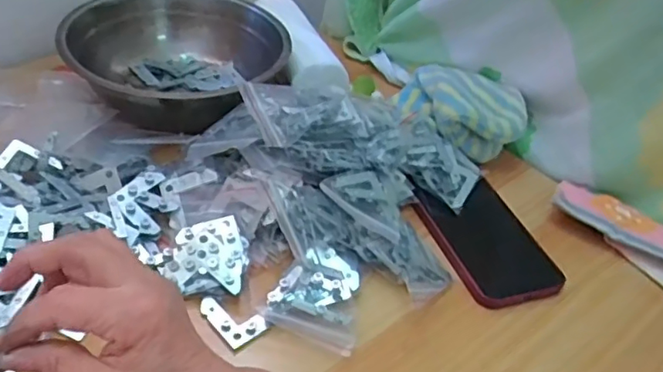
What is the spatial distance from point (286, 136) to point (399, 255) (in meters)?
0.123

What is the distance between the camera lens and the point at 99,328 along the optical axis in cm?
26.5

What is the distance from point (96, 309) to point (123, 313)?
1.3 cm

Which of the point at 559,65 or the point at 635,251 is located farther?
the point at 559,65

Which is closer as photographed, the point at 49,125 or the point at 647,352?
the point at 647,352

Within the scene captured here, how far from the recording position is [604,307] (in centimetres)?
47.5

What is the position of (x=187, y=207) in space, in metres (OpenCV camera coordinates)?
(-0.115, 0.017, 0.461)

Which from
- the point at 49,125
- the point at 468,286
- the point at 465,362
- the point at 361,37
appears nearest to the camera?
the point at 465,362

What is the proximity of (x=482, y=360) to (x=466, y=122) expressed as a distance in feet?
0.717

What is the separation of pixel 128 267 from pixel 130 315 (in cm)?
3.0

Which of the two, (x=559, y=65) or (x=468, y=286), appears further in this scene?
(x=559, y=65)

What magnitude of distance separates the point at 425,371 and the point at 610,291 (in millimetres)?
187

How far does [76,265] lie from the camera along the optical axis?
28.2 cm

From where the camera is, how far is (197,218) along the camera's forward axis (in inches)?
18.00

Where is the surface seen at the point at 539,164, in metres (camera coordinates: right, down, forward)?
(0.204, -0.021, 0.596)

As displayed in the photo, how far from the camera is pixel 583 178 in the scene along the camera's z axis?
0.566 meters

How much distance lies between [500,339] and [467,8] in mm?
323

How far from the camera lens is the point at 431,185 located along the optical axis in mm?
518

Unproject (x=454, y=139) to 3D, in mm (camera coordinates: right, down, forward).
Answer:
(113, -43, 551)

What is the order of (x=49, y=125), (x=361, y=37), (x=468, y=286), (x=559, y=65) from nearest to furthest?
(x=468, y=286) → (x=49, y=125) → (x=559, y=65) → (x=361, y=37)

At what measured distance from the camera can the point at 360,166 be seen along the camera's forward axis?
47.9 cm

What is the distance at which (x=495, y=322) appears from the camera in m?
0.440

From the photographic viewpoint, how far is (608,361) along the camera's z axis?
0.439 meters
